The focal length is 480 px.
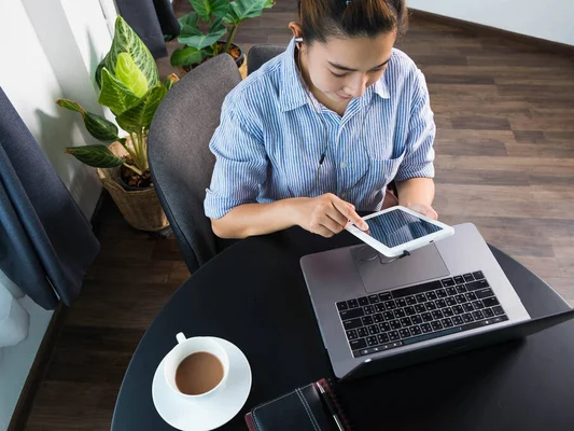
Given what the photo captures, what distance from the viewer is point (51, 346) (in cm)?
168

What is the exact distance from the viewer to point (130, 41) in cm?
159

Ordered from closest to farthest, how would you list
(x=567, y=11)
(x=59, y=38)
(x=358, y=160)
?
1. (x=358, y=160)
2. (x=59, y=38)
3. (x=567, y=11)

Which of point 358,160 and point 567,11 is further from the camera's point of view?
point 567,11

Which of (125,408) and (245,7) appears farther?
(245,7)

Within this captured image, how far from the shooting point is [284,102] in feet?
3.29

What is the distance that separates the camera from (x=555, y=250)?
6.38ft

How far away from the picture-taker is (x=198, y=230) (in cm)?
115

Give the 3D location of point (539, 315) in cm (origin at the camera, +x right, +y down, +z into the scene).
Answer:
(47, 19, 88)

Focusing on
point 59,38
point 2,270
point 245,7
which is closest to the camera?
point 2,270

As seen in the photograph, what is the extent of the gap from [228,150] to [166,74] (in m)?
1.87

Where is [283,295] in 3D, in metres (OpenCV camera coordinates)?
(-0.01, 0.16, 0.93)

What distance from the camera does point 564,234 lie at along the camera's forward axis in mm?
2001

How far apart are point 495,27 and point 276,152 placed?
8.67ft

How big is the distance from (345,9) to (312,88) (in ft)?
0.84

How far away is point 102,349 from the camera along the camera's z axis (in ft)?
5.49

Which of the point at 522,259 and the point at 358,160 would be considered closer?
the point at 358,160

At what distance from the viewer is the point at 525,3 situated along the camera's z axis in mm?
2841

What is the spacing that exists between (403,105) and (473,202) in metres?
1.19

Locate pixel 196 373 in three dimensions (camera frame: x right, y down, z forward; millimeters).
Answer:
(-146, 255, 772)

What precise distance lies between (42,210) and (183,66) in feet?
3.49

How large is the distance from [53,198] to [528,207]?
190cm

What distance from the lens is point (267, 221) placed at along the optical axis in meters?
1.03
